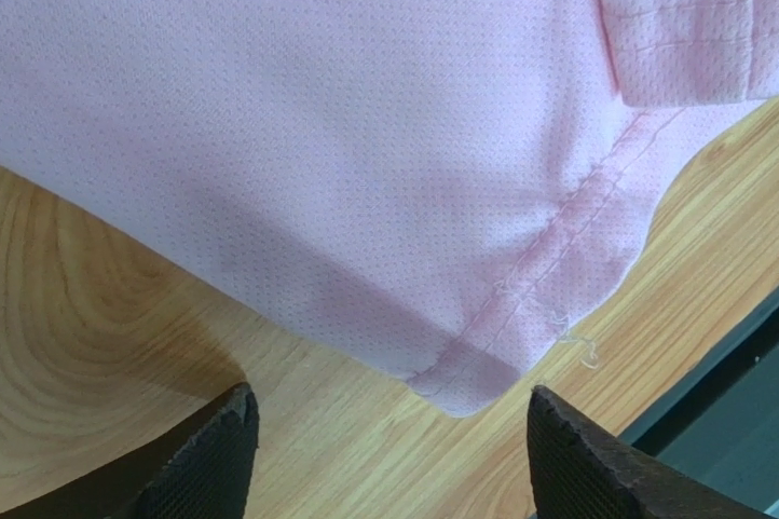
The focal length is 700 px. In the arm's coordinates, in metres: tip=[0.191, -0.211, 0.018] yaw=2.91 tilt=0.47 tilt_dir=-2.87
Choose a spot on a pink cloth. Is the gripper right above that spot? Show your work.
Pink cloth: pixel (374, 107)
Spot straight below the gripper: (362, 359)
Error right in the image: about 0.001 m
Error up in the image: about 0.061 m
Image right, in the arm's axes = (cos(yaw), sin(yaw)) = (cos(2.91), sin(2.91)) = (-0.973, 0.230)
Image up, in the arm's axes = (-sin(yaw), cos(yaw)) = (-0.230, -0.973)
Move = error right * image right + error up * image up = 0.001 * (-0.973, 0.230) + 0.061 * (-0.230, -0.973) = (-0.015, -0.059) m
Target = tip + move = (0.191, -0.211) + (-0.015, -0.059) = (0.176, -0.270) m
Distance to move = sqrt((-0.015)^2 + (-0.059)^2) = 0.061 m
Lined up (within 0.02 m)? 0.061 >= 0.02, so no
